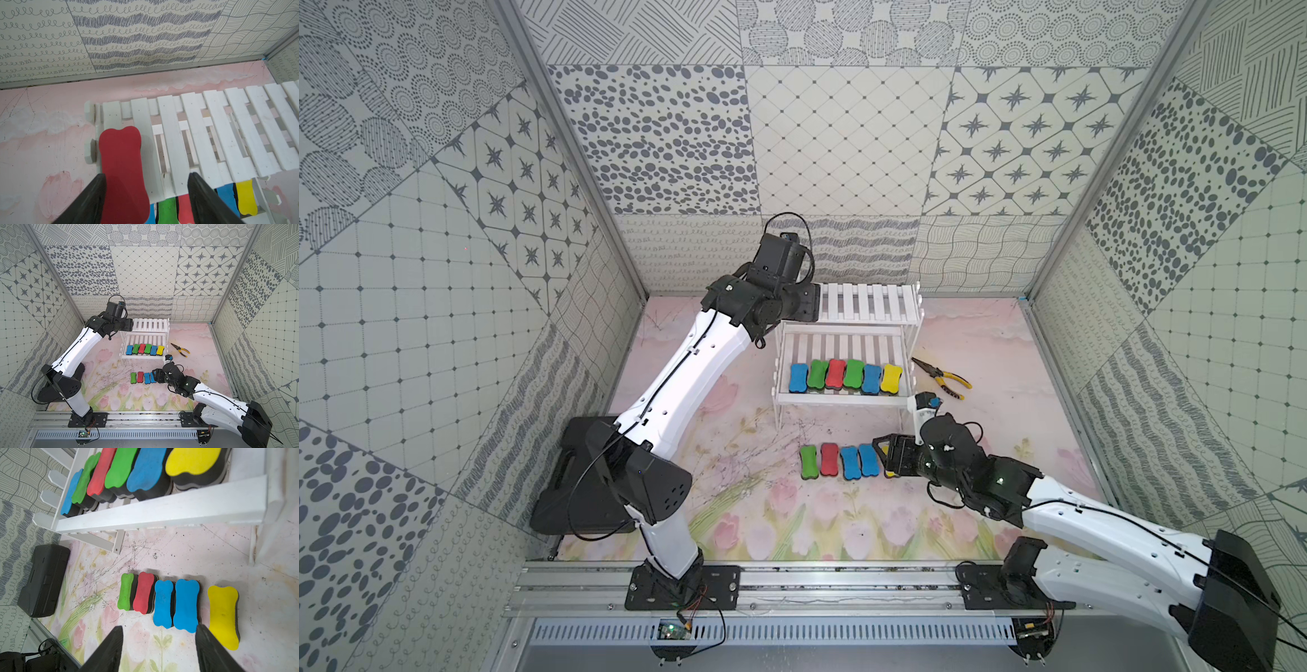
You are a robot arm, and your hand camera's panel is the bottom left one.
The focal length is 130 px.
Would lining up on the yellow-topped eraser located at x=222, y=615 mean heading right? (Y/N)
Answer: Y
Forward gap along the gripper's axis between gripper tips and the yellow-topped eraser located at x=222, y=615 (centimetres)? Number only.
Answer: 5.6
